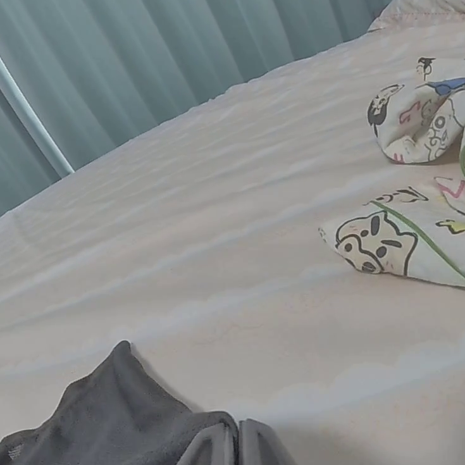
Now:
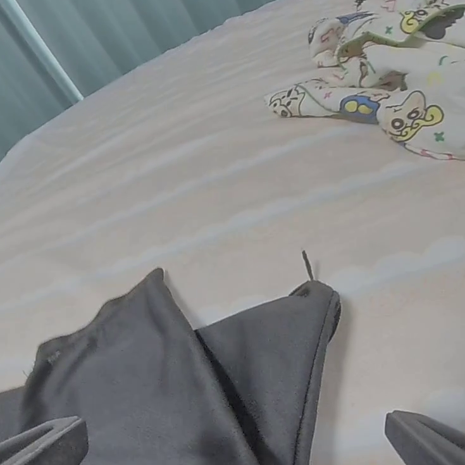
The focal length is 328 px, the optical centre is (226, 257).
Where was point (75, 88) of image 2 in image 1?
[64, 159]
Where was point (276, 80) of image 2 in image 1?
[324, 182]
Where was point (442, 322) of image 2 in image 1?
out of view
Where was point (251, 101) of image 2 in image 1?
[290, 222]
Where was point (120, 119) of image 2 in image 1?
[96, 215]
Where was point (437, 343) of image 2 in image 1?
out of view
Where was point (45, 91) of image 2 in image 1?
[32, 160]
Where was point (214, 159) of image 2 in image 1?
[236, 366]
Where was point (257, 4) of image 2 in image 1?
[261, 71]
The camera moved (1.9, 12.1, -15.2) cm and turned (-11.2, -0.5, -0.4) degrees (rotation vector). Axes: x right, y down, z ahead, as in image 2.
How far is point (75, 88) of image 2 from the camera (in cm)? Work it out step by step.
Match in image 1: (64, 159)
Lens distortion: too large to triangulate
Estimated depth ~ 140.0 cm
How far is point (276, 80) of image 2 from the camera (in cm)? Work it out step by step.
Match in image 1: (324, 182)
Lens distortion: too large to triangulate
Estimated depth ~ 39.7 cm
